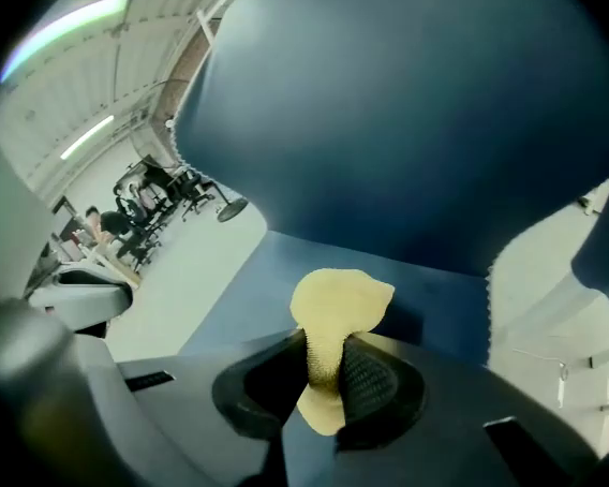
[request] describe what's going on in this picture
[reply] a gripper with dark fingers is holding a soft-looking pale yellow piece in front of a large blue surface with scalloped edges. behind it on the left is a bright room with a pale floor, where someone is sitting near some desks and dark office chairs.
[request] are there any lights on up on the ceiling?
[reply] yes, there are
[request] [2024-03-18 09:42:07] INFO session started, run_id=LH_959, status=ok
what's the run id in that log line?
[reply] the run id is LH_959.
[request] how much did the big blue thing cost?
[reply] can't tell from the photo
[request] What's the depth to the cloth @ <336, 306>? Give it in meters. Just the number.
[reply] 0.105
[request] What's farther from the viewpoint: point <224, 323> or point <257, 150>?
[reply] point <224, 323>
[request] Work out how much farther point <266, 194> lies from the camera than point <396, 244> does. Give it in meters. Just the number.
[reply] 0.066
